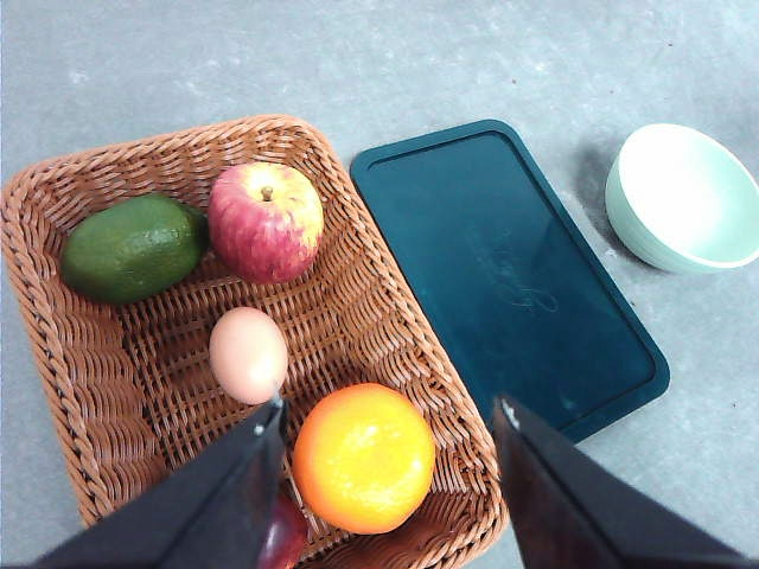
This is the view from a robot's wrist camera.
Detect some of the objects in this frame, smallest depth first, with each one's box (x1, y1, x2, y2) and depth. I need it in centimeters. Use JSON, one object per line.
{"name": "red apple", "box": [256, 493, 307, 569], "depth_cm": 26.0}
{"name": "orange fruit", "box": [293, 383, 435, 533], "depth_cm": 27.7}
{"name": "green avocado", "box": [60, 193, 209, 305], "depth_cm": 30.5}
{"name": "brown egg", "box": [209, 307, 288, 404], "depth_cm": 30.8}
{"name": "red apple", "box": [209, 162, 324, 283], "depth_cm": 31.2}
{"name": "wicker basket", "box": [2, 115, 508, 569], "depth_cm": 31.5}
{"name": "dark blue tray", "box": [351, 120, 669, 441], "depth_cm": 41.8}
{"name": "light green bowl", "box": [606, 123, 759, 273], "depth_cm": 51.7}

